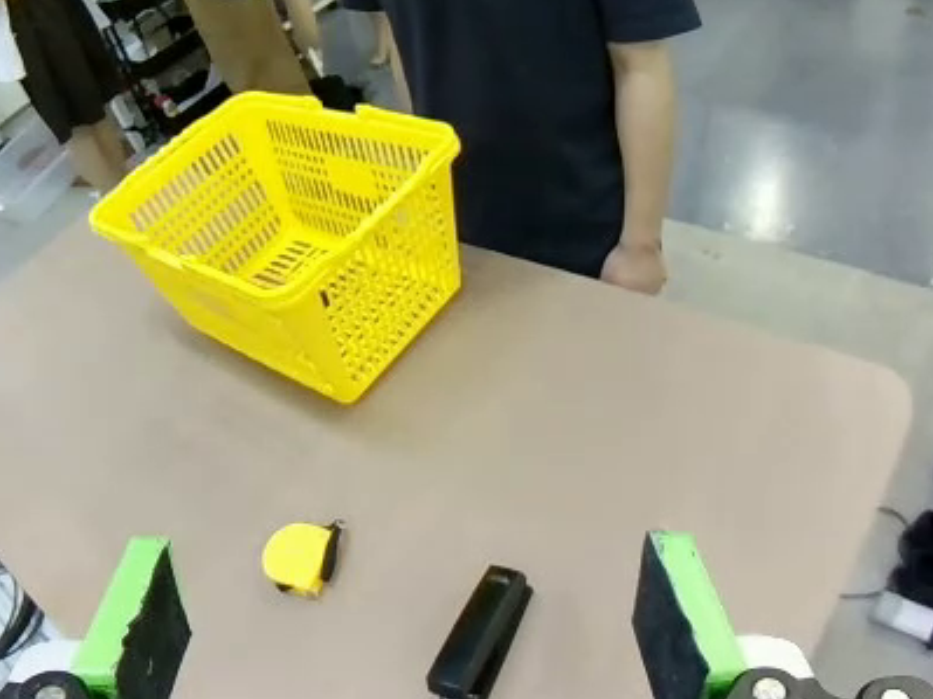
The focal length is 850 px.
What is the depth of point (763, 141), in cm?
227.4
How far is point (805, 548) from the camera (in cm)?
56.7
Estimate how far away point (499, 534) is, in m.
0.700
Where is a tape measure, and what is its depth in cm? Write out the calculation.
Pixel: (298, 557)
Endpoints: (294, 592), (305, 523)
Apparent size = sqrt((305 - 294)^2 + (592 - 523)^2) = 70 px
True size ≈ 6.2 cm
Distance = focal length * true size / apparent size = 850 * 6.2 / 70 = 75.3 cm
